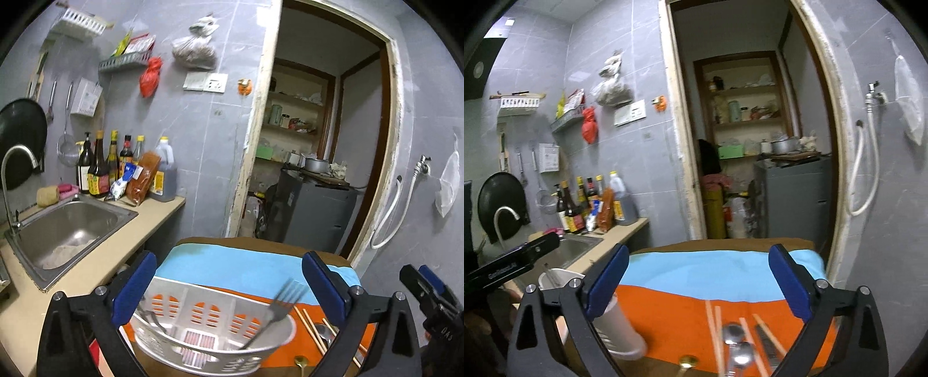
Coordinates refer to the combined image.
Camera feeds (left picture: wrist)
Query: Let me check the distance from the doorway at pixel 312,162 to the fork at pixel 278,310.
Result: ~1.382 metres
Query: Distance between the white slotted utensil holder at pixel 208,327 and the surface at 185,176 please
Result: ~0.622 metres
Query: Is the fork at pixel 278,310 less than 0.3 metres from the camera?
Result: yes
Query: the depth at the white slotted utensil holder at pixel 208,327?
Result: ~0.208 metres
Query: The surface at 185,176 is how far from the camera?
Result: ~0.737 metres
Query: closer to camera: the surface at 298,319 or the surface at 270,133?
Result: the surface at 298,319
